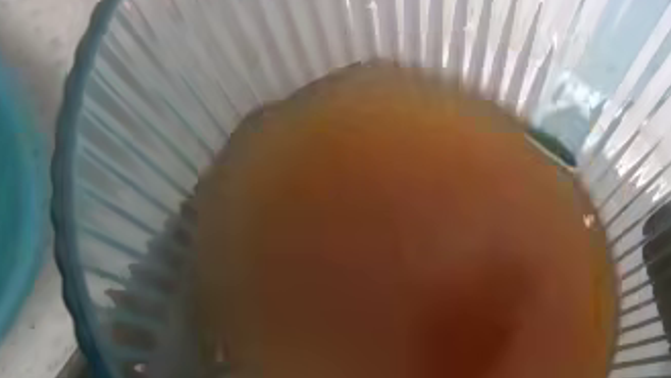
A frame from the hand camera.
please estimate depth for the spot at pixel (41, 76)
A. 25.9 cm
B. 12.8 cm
A.
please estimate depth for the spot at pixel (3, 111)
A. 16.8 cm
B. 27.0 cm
A.
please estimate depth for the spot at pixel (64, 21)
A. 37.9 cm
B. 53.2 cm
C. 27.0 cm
C.
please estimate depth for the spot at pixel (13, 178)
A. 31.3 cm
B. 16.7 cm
B.
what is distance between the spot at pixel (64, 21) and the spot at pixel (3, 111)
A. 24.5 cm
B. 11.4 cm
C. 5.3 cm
B.
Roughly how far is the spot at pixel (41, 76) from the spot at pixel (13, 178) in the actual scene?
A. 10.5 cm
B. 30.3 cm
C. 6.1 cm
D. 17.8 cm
A.
